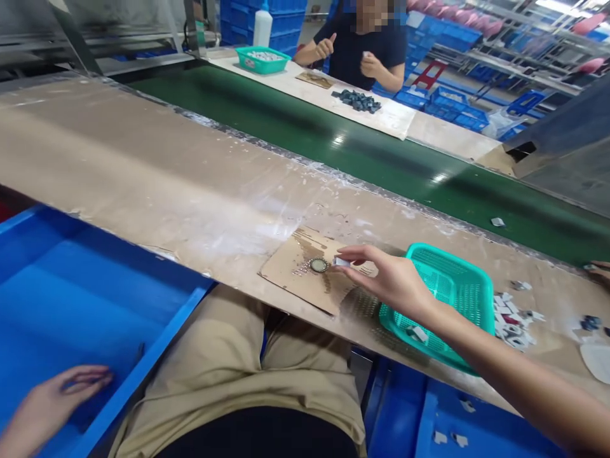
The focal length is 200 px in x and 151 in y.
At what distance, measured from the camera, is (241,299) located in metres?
0.38

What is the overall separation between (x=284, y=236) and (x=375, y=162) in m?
0.43

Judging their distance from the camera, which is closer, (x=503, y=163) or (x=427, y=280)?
(x=427, y=280)

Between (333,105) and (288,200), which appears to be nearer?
(288,200)

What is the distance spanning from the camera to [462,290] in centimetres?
40.5

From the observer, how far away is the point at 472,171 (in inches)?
30.09

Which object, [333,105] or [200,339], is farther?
[333,105]

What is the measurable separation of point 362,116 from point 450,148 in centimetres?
37.3

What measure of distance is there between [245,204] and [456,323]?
370 millimetres

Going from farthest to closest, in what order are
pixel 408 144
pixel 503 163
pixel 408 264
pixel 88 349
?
1. pixel 503 163
2. pixel 408 144
3. pixel 88 349
4. pixel 408 264

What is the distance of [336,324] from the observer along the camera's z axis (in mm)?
310

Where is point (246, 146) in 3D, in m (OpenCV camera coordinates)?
(-0.145, -0.265, 0.479)

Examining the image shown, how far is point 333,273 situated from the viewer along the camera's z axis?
34.4cm

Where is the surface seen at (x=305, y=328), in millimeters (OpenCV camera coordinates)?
(-1, 281, 434)

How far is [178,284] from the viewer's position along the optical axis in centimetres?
42.7

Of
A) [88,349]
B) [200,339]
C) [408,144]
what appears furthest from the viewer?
[408,144]

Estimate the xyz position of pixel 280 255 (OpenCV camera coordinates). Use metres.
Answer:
(-0.044, 0.059, 0.343)

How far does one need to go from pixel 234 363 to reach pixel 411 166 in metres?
0.78

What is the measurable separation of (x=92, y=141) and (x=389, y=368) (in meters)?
0.91

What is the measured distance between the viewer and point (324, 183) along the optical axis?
19.07 inches

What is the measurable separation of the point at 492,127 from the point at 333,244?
12.676 feet

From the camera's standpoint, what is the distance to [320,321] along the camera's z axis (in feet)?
1.00

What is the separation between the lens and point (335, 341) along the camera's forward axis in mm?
427
